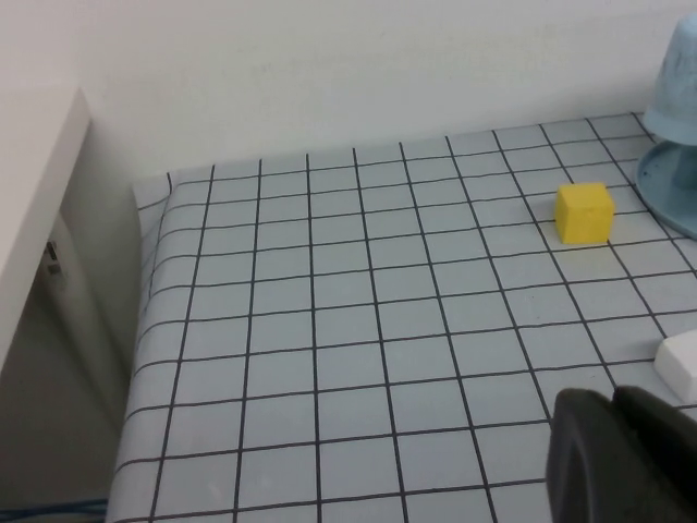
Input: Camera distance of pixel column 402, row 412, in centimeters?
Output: Roughly 45.6cm.
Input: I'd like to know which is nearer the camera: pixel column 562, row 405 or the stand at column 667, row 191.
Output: Pixel column 562, row 405.
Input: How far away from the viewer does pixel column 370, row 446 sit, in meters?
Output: Roughly 0.437m.
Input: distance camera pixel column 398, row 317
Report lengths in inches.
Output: Roughly 20.8in.
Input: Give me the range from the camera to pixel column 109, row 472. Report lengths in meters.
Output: Roughly 1.098m.
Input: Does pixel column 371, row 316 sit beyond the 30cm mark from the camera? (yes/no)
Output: Yes.
